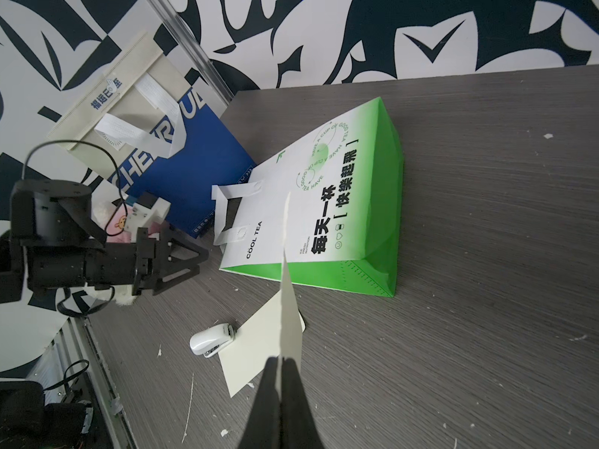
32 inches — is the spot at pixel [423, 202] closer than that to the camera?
yes
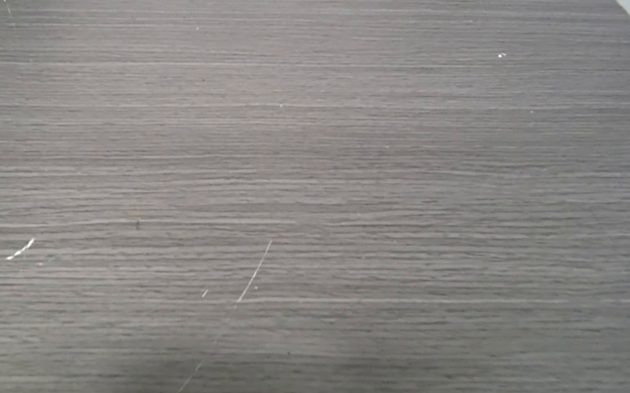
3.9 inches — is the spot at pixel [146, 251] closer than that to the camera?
no
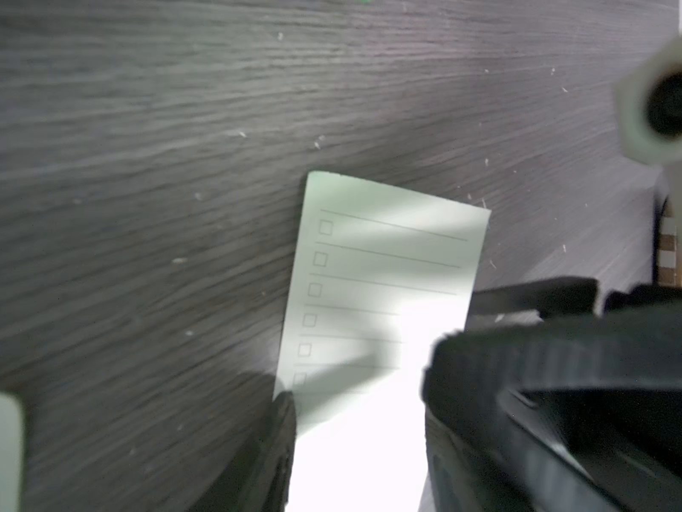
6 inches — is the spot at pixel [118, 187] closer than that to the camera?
yes
